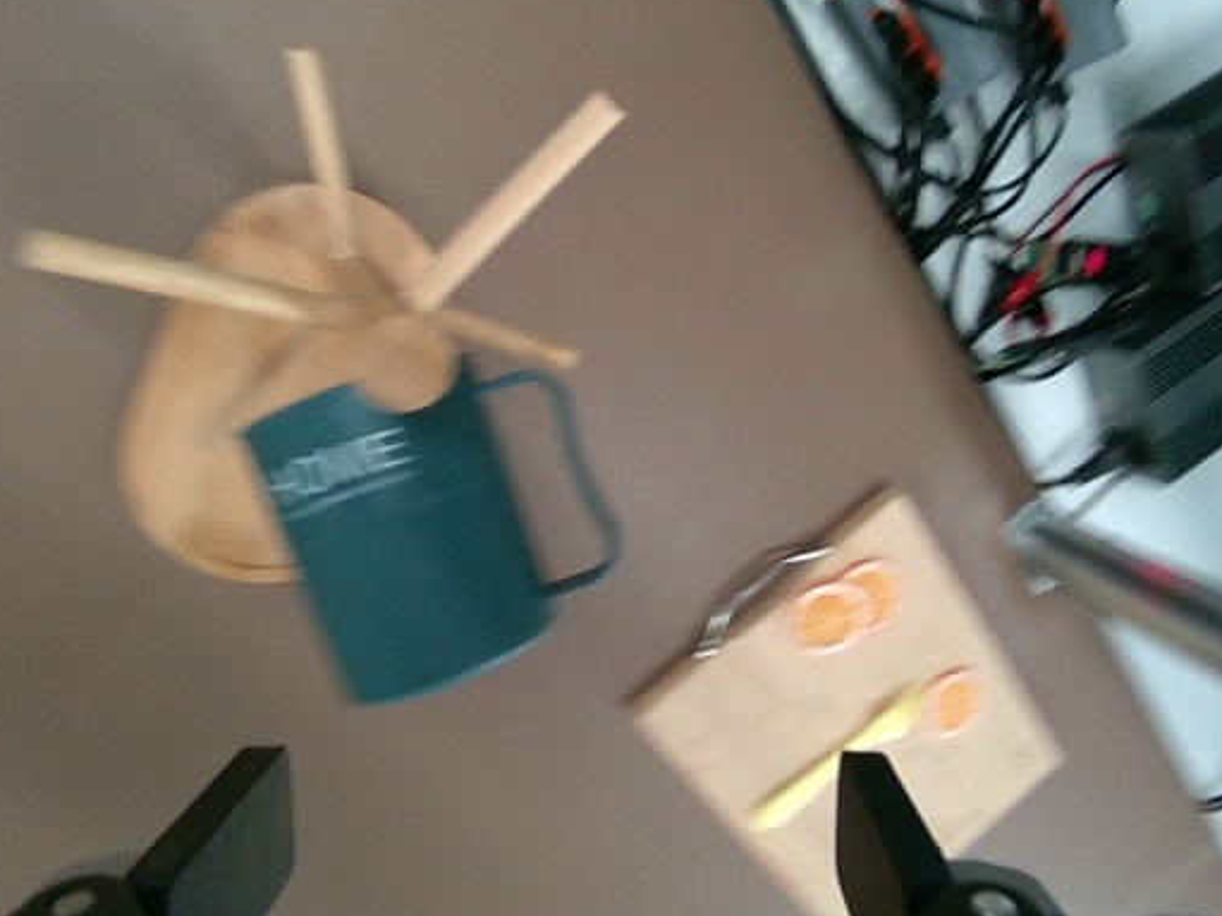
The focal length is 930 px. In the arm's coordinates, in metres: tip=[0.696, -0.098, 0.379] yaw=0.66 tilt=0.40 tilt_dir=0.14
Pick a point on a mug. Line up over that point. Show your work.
Mug: pixel (412, 553)
Going straight down, the gripper lands at: (439, 550)
Error right in the image ≈ -0.008 m
Error up in the image ≈ 0.000 m
Image right, in the arm's axes = (cos(yaw), sin(yaw)) = (cos(0.66), sin(0.66)) = (0.790, 0.613)
Image up, in the arm's axes = (-sin(yaw), cos(yaw)) = (-0.613, 0.790)
Move = error right * image right + error up * image up = -0.008 * (0.790, 0.613) + 0.000 * (-0.613, 0.790) = (-0.006, -0.005) m
Goal = tip + move = (0.696, -0.098) + (-0.006, -0.005) = (0.690, -0.103) m
Distance to move = sqrt((-0.006)^2 + (-0.005)^2) = 0.008 m
Lined up before moving (within 0.02 m)? 0.008 < 0.02, so yes
